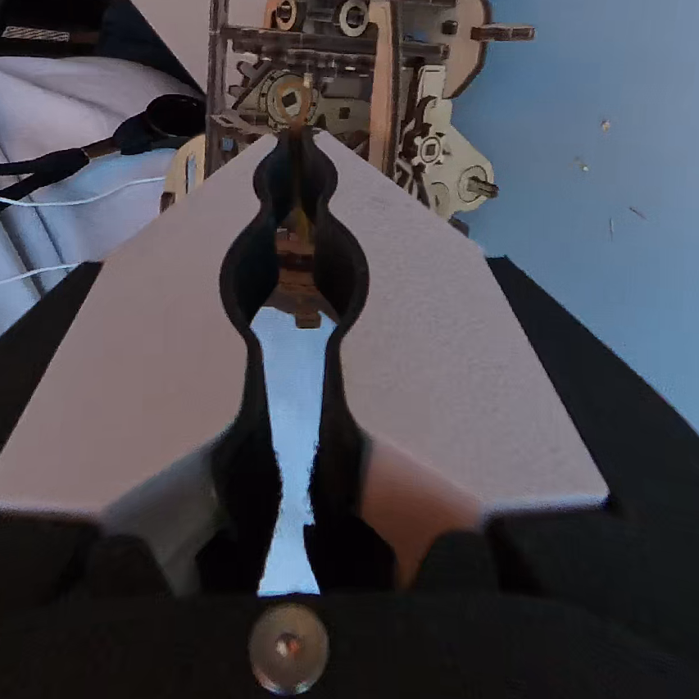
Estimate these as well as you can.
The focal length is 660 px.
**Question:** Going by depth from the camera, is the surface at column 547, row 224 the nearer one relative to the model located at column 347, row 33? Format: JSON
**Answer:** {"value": false}

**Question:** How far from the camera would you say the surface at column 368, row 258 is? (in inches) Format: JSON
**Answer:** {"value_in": 3.8}

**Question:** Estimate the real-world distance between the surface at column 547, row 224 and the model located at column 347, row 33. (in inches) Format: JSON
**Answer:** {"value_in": 3.6}

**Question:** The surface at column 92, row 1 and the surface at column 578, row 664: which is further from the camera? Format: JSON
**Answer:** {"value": "surface at column 92, row 1"}

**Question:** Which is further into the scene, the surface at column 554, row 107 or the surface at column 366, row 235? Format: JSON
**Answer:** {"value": "surface at column 554, row 107"}

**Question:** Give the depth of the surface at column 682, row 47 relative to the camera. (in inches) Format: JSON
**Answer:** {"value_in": 6.5}

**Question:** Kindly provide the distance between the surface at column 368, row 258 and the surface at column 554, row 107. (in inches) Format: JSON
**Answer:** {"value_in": 4.7}

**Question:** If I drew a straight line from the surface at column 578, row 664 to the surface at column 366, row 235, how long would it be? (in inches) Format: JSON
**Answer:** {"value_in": 2.3}

